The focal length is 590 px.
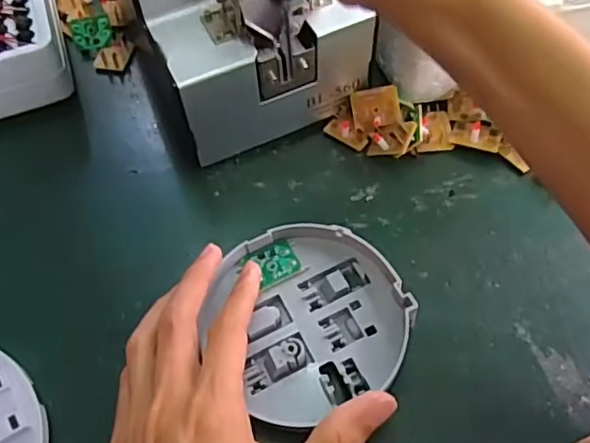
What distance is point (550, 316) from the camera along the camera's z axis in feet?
1.048

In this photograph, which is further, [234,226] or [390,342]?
[234,226]

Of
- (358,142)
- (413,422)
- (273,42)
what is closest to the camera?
(413,422)

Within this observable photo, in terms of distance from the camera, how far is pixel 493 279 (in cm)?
33.1

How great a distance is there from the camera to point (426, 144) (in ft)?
1.237

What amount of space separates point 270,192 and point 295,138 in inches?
1.79

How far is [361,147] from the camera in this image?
1.245ft

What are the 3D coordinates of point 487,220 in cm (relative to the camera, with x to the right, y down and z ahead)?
(11.3, -0.1, 35.0)

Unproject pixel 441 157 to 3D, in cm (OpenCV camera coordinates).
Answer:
(9.4, -4.1, 37.8)

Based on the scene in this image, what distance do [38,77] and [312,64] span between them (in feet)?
0.609

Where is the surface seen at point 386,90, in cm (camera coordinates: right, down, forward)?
(5.8, -8.3, 37.5)

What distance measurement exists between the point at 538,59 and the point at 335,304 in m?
0.157

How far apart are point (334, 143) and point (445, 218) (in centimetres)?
8.6

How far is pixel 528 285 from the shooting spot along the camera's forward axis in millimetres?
329

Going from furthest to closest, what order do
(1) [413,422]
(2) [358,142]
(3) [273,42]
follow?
(2) [358,142] > (3) [273,42] > (1) [413,422]

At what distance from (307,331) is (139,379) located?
0.086 meters

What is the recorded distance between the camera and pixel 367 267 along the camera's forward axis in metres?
0.320

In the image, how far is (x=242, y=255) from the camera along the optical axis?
0.324m

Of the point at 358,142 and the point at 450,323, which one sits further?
the point at 358,142

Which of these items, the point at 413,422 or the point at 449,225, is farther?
the point at 449,225

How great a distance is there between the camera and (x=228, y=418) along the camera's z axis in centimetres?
24.9

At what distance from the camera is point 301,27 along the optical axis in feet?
1.077

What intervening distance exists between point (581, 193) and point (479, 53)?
0.214 ft
